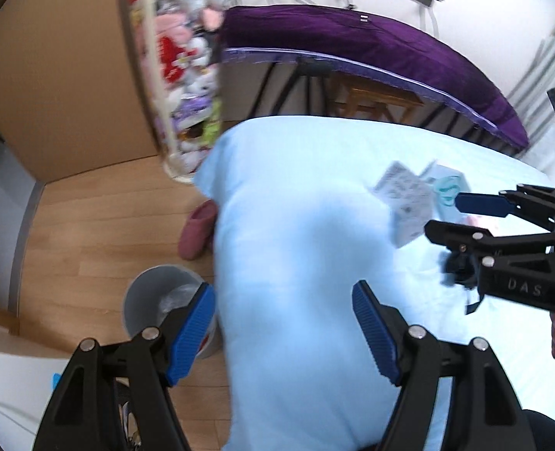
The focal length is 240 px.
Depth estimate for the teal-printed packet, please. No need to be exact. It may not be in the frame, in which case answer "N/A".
about 33 cm
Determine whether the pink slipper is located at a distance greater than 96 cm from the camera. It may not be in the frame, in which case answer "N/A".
nope
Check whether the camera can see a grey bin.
yep
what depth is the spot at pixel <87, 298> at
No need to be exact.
about 66 cm
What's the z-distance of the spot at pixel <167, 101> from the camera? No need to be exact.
about 57 cm
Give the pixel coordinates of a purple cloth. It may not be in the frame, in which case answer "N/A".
<359, 52>
